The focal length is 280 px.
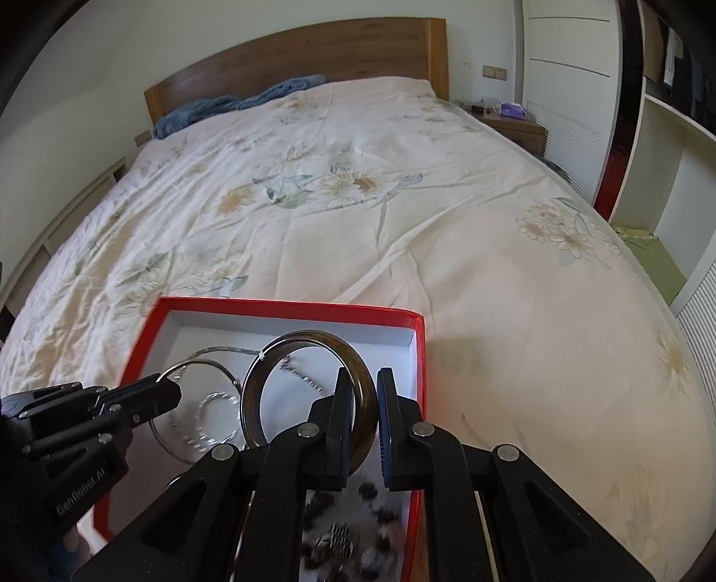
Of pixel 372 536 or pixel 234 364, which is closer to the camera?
pixel 372 536

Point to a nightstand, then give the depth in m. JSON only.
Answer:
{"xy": [514, 125], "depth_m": 1.049}

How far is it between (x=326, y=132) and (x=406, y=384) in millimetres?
648

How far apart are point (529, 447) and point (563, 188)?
384mm

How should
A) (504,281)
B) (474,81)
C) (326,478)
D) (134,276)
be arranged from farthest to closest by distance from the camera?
(474,81) > (134,276) > (504,281) > (326,478)

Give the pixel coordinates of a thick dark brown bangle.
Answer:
(295, 344)

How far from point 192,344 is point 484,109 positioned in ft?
5.620

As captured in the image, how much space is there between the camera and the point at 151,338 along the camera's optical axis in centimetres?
17.0

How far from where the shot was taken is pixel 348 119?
677 millimetres

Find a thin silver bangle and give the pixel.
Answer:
[196, 361]

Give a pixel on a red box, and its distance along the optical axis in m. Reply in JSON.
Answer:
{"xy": [420, 340], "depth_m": 0.148}

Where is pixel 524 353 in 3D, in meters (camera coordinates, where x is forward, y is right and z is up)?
(0.158, 0.104, -0.032)

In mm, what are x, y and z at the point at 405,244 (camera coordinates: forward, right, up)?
(235, 35, 53)

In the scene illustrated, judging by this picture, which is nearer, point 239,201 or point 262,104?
point 239,201

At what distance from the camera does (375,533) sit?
4.41 inches

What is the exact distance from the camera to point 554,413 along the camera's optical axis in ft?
0.425

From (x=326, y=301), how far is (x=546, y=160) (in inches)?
62.40

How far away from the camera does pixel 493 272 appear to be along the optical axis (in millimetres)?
203

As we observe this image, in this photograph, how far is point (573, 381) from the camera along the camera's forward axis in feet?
0.451

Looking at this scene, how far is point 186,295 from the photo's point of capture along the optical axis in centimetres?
23.5

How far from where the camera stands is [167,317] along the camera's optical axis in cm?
18.6

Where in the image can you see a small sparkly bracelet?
[215, 398]
